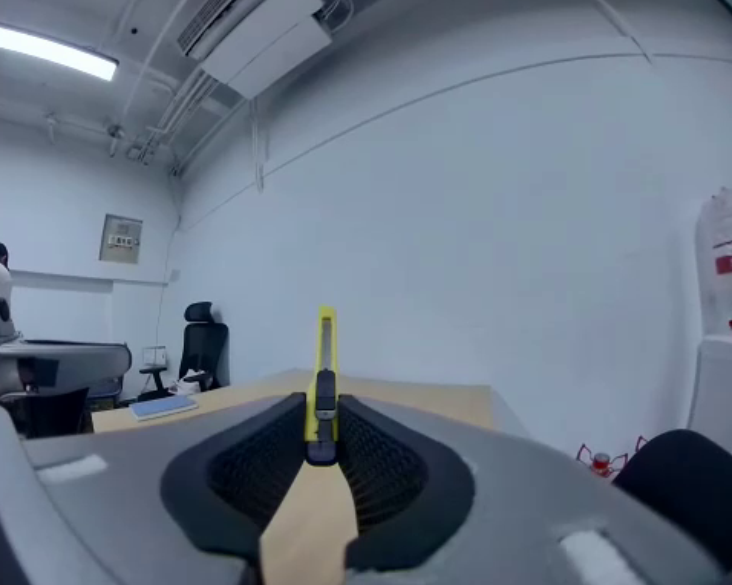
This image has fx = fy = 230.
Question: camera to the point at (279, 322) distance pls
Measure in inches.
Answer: I'd estimate 51.8 inches.

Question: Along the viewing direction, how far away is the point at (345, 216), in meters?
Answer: Looks like 1.144 meters.

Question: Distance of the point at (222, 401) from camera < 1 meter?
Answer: Yes.

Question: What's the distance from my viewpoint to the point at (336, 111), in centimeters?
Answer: Roughly 119.6 centimeters from the viewpoint.

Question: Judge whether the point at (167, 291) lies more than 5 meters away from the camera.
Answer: No.

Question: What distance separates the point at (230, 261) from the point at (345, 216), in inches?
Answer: I get 41.1 inches.

